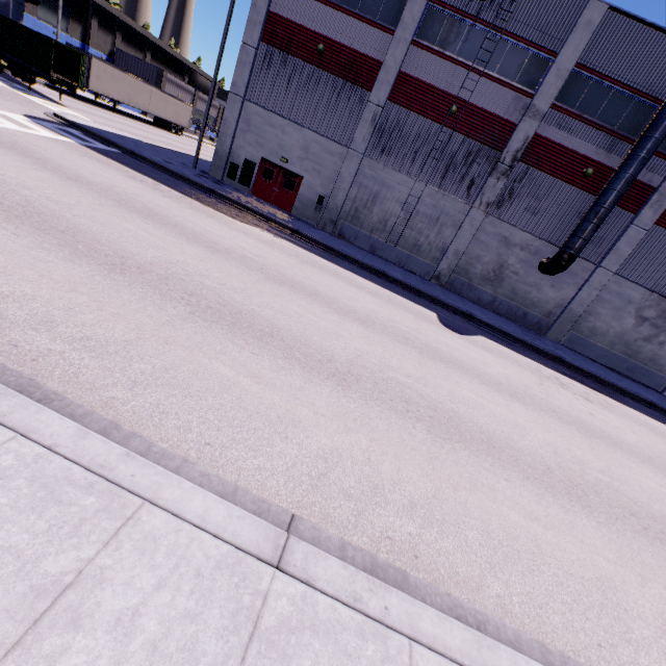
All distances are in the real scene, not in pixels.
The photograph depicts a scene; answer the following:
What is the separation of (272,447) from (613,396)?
1764cm

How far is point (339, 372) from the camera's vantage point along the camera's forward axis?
6.76 metres

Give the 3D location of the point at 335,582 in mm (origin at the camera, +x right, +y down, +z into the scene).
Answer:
(23, 2162, 2889)

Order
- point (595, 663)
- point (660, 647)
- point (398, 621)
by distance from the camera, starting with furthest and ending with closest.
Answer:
point (660, 647)
point (595, 663)
point (398, 621)

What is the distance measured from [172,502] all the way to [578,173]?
23.5 m

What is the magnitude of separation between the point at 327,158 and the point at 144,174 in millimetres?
10299

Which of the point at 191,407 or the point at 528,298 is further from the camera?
the point at 528,298

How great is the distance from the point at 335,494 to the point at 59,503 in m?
2.69

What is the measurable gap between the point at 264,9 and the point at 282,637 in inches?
1012

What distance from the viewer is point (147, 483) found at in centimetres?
296

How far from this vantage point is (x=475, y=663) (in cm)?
279

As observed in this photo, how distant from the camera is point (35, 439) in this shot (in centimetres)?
290

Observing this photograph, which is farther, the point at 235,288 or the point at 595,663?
the point at 235,288

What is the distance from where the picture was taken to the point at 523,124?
1769 cm

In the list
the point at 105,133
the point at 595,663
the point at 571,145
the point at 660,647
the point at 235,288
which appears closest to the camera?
the point at 595,663

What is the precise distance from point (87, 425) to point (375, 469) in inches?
139

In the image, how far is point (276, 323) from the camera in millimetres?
7504

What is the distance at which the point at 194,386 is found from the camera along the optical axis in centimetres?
468

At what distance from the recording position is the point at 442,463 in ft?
18.1

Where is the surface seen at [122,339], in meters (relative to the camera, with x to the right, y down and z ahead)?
(-3.10, 0.10, 4.90)

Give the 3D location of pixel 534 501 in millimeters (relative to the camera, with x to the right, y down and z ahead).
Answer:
(3425, 2859, 5664)

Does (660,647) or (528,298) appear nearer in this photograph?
(660,647)

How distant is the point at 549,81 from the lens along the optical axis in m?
16.9
